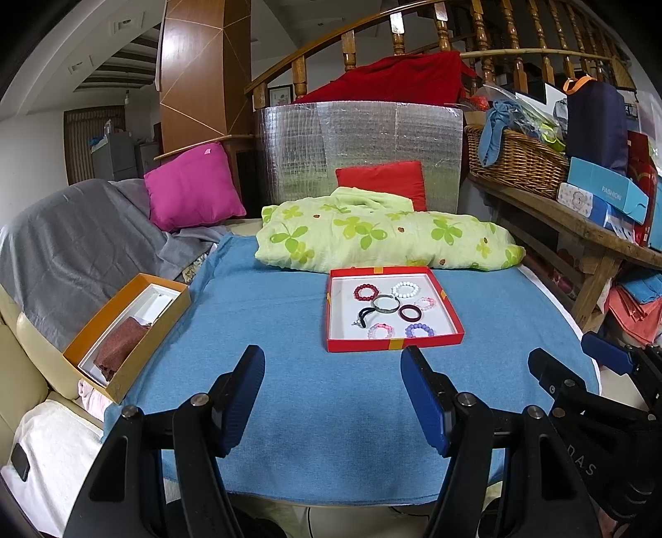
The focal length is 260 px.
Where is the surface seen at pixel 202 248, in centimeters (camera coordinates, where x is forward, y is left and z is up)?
(81.0, 45.2, 12.6)

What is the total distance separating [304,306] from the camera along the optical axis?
1.932ft

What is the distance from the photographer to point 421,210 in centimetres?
106.9

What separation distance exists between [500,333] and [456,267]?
268 millimetres

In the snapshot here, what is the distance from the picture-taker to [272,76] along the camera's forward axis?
3.155 ft

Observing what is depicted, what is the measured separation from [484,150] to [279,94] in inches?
168.08

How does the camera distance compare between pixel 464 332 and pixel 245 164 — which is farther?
pixel 245 164

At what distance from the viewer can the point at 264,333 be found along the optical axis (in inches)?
20.21

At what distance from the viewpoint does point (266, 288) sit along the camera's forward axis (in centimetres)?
66.8

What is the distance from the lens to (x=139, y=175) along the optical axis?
10.554 feet

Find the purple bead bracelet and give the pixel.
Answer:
(420, 330)

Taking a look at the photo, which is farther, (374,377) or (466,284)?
(466,284)

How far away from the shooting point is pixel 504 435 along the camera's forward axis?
0.191 ft

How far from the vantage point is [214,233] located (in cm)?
86.6

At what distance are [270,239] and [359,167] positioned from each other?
2.211 ft

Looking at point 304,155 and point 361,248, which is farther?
point 304,155

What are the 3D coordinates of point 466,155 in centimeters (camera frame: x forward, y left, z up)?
(99.4, -65.8, 62.4)

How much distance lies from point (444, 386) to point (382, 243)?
61.1 cm

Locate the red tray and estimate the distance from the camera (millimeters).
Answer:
(393,344), 442 millimeters
